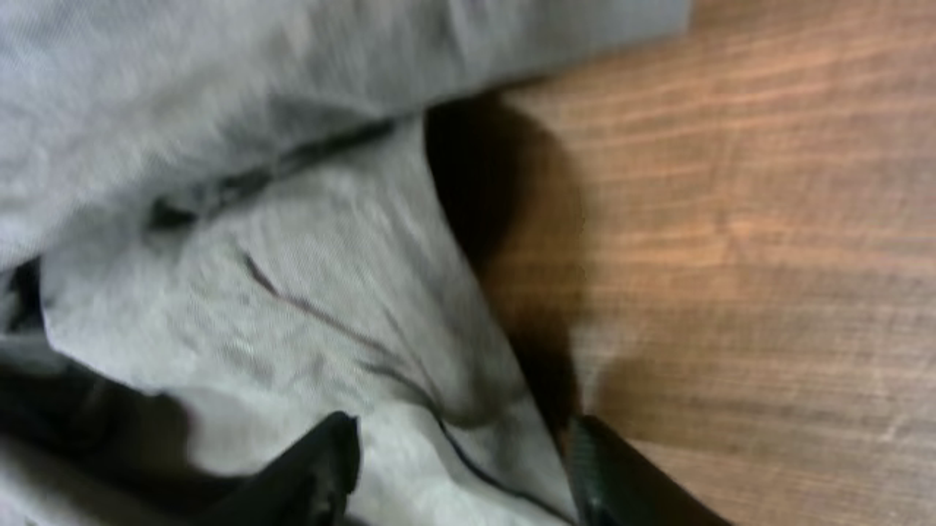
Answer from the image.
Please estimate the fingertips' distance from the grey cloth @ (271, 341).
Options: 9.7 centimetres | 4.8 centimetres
4.8 centimetres
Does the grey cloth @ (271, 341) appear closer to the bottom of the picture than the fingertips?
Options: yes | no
no
